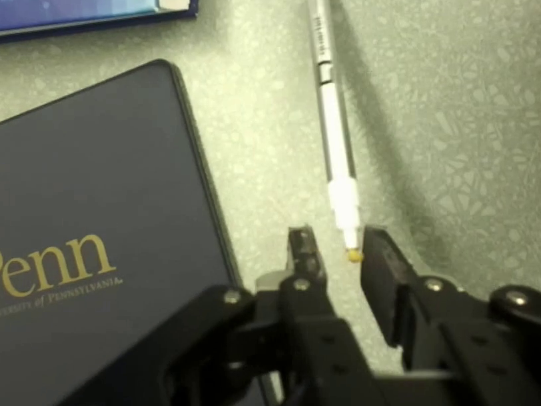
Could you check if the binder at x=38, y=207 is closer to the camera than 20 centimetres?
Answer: no
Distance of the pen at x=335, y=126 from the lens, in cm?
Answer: 18.9
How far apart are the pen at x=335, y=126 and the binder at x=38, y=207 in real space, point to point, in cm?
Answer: 17.2
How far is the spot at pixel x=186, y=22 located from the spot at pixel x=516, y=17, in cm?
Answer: 14.8
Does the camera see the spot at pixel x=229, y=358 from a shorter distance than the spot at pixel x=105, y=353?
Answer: yes
